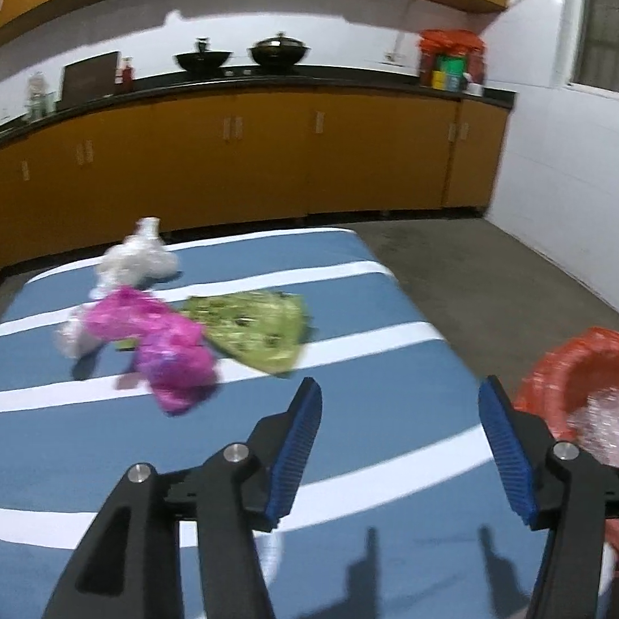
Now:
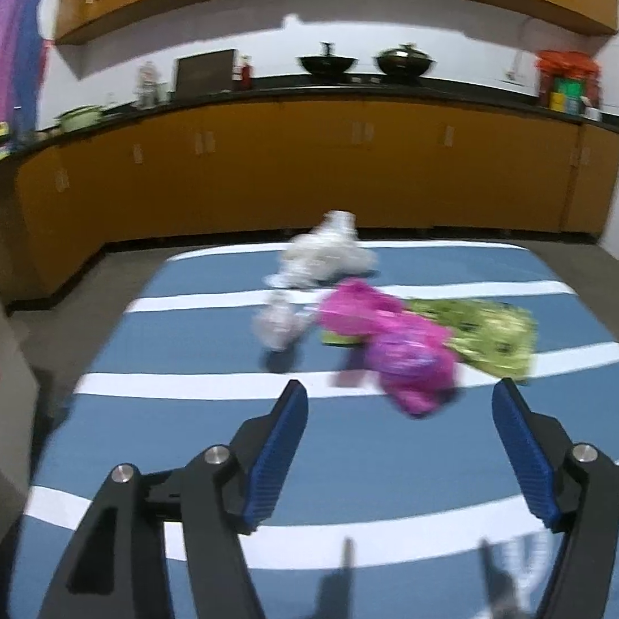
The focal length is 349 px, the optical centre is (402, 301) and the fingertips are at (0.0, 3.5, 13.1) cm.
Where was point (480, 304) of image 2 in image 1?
[255, 295]
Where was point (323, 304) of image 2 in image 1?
[86, 315]
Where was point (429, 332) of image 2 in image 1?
[181, 331]
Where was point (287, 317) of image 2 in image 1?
[75, 329]
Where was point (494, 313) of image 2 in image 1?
[267, 303]
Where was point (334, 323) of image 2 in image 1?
[97, 332]
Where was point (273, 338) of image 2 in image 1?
[68, 349]
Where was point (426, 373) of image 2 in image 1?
[166, 372]
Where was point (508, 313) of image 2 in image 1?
[281, 302]
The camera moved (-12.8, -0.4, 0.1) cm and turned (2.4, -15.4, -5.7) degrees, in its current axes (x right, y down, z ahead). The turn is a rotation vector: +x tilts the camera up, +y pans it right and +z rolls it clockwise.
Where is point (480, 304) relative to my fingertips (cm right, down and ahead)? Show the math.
In image 1: (255, 295)
Lens distortion: too large to triangulate
Depth by eye ≈ 33.8 cm
Right of the camera ≈ 7.7 cm
Down from the camera ≈ 0.2 cm
Offset = (right, down, depth) - fingertips = (7.7, 0.2, 33.8) - (0.0, 3.5, 13.1) = (7.7, -3.3, 20.7) cm
Between the fingers? no
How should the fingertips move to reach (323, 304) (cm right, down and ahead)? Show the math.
In image 1: (86, 315)
Lens distortion: too large to triangulate
Depth by eye ≈ 24.4 cm
Right of the camera = (x - centre x) * depth / focal length = (323 - 402) * 24.4 / 349 = -5.5 cm
Down from the camera = (y - centre y) * depth / focal length = (304 - 301) * 24.4 / 349 = 0.2 cm
Offset = (right, down, depth) - fingertips = (-5.5, 0.2, 24.4) - (0.0, 3.5, 13.1) = (-5.5, -3.3, 11.3) cm
Between the fingers? no
